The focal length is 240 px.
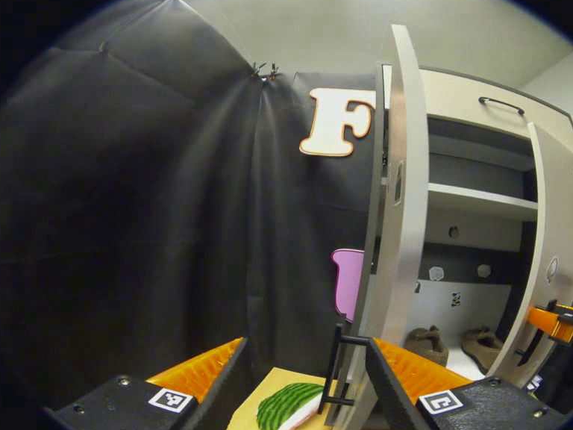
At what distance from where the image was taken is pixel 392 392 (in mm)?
68

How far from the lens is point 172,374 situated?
7.8 centimetres

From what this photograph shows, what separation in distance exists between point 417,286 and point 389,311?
56.1cm

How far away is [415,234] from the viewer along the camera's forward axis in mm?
129

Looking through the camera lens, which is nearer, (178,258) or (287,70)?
(178,258)

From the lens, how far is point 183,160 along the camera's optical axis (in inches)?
18.39

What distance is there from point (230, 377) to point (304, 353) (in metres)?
0.80

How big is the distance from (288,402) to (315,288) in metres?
0.41

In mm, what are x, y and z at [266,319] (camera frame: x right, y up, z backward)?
(-77, -410, -755)

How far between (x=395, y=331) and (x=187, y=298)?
0.48m

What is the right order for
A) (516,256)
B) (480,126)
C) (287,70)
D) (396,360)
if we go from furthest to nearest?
(287,70) → (516,256) → (480,126) → (396,360)

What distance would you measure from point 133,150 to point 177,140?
0.392ft

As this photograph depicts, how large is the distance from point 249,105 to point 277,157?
8.53 inches

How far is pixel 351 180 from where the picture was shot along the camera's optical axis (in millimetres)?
660

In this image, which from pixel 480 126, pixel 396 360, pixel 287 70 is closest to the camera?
pixel 396 360

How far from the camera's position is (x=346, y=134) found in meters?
0.66

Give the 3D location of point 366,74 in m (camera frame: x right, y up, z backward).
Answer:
(0.246, 0.544, -0.636)

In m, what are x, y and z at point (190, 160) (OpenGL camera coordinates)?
(-0.212, 0.138, -0.486)

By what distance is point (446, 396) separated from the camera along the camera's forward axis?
4.7cm

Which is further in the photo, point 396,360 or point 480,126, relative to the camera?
point 480,126

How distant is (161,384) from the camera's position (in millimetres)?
68

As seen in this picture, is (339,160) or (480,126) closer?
(480,126)

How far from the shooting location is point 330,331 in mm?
697
